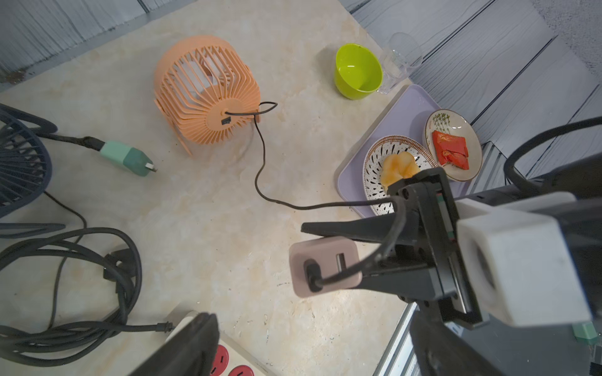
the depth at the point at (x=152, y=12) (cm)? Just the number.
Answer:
39.3
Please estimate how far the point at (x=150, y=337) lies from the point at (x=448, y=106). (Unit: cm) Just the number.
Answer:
81.9
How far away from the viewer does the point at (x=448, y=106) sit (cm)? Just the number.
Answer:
60.9
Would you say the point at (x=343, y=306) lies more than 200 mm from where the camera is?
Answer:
Yep.
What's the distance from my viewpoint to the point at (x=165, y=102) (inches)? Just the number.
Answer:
10.6
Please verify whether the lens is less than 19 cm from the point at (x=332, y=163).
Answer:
Nope.
